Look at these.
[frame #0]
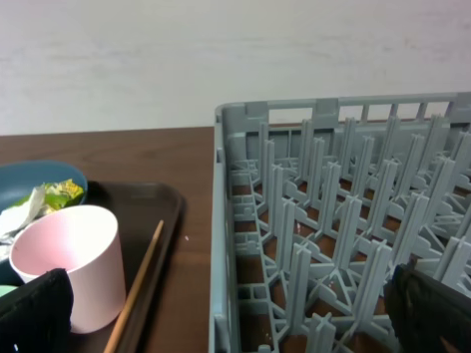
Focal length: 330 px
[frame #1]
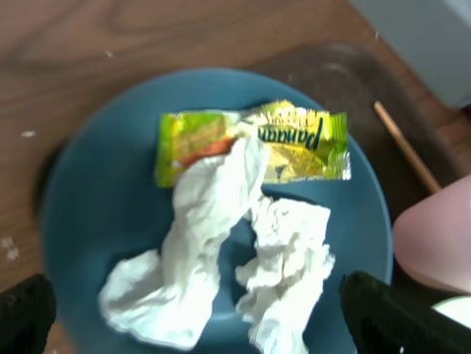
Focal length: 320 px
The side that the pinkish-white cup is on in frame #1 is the right.
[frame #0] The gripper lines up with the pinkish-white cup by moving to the left.
